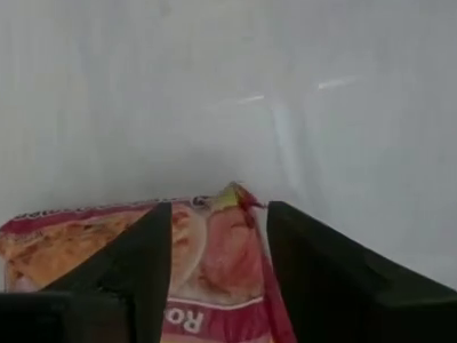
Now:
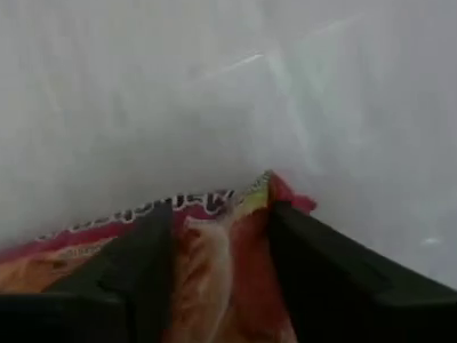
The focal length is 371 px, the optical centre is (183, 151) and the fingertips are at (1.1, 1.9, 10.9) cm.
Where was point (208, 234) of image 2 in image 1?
[192, 217]
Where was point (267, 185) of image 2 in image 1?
[234, 191]
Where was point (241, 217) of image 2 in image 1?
[216, 211]
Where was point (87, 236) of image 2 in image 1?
[108, 211]
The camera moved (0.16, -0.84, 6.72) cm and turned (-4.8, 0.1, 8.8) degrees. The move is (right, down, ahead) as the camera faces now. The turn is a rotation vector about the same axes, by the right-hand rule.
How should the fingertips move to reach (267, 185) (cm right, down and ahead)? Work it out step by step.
Match in image 1: (234, 191)
Lens distortion: small
Corrected for the turn = (234, 191) rotated by (4.8, -0.1, -8.8) degrees = (236, 152)
Shift in y = 152 - 185 = -33 px
Pixels from centre = 152 - 151 = 1 px
Depth = (focal length * move down - pixels from centre * move ahead) / shift = (371 * (-0.84) - 1 * 6.72) / (-33) = (-311.64 - 6.72) / (-33) = -318.36 / (-33) = 9.6 cm
Right of the camera = (x - centre x) * depth / focal length = (267 - 183) * 9.6 / 371 = 2.2 cm
Down from the camera = (y - centre y) * depth / focal length = (185 - 151) * 9.6 / 371 = 0.9 cm
Offset = (right, down, depth) - fingertips = (2.2, 0.9, 9.6) - (1.1, 1.9, 10.9) = (1.1, -1.0, -1.3) cm
Between the fingers? maybe
